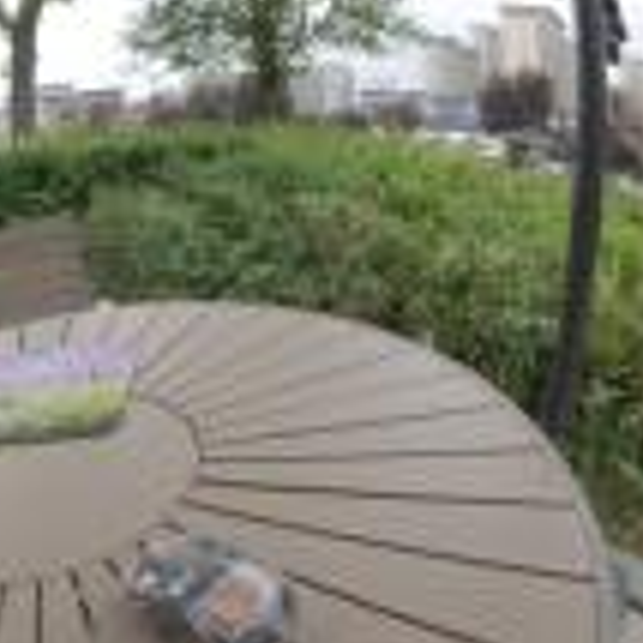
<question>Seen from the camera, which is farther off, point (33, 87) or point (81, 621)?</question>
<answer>point (33, 87)</answer>
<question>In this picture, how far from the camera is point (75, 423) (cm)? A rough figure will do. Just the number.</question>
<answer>43</answer>
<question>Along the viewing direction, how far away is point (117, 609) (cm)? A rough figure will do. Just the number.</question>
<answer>24</answer>
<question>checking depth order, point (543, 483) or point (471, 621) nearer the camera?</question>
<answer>point (471, 621)</answer>
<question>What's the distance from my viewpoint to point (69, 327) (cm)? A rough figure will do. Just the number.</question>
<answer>68</answer>
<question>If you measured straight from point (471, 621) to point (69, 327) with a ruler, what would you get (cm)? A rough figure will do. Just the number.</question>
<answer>63</answer>
